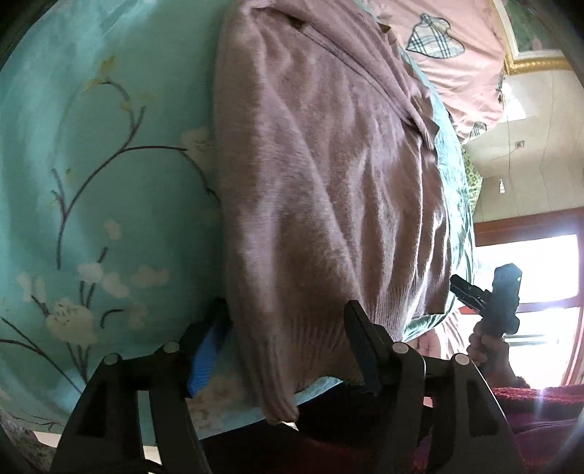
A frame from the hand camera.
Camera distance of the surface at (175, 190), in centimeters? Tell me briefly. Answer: The surface at (175, 190) lies at roughly 9.4 centimeters from the camera.
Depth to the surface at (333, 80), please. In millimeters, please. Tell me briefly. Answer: The z-distance from the camera to the surface at (333, 80) is 182 millimeters.
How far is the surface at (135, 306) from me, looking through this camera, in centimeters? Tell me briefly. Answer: The camera is separated from the surface at (135, 306) by 7.9 centimeters.
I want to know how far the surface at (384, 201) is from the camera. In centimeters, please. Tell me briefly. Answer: The surface at (384, 201) lies at roughly 20.1 centimeters from the camera.
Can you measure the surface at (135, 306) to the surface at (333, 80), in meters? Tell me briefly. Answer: The Euclidean distance from the surface at (135, 306) to the surface at (333, 80) measures 0.247 meters.
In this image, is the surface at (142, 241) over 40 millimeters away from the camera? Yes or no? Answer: yes
